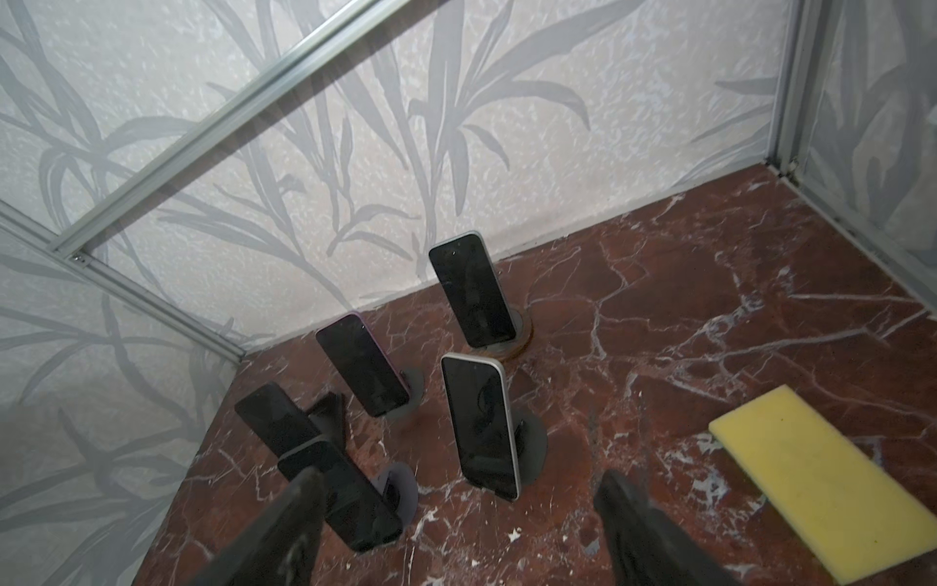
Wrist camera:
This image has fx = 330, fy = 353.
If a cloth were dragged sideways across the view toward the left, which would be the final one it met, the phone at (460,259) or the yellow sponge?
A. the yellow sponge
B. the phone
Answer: B.
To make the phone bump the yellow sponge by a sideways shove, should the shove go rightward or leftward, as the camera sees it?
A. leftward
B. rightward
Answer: B.
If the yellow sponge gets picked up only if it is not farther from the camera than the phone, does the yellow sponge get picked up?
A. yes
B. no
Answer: A.
